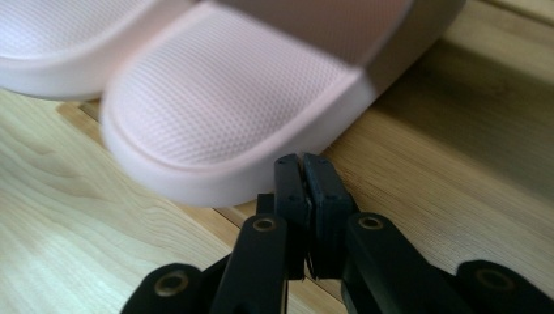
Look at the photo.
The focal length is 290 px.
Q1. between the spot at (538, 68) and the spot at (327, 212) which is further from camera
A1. The spot at (538, 68).

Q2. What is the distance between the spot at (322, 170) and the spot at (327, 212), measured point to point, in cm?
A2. 1.8 centimeters.

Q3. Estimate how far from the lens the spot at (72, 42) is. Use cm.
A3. 12.0 centimeters.

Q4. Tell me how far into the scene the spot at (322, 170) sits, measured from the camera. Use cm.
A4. 8.9 centimeters.

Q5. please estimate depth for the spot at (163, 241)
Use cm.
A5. 29.7 centimeters.

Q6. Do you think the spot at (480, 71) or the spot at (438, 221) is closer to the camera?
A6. The spot at (438, 221).

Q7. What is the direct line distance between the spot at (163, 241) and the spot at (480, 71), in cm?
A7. 30.4 centimeters.

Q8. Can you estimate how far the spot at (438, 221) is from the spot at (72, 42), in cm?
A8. 17.7 centimeters.

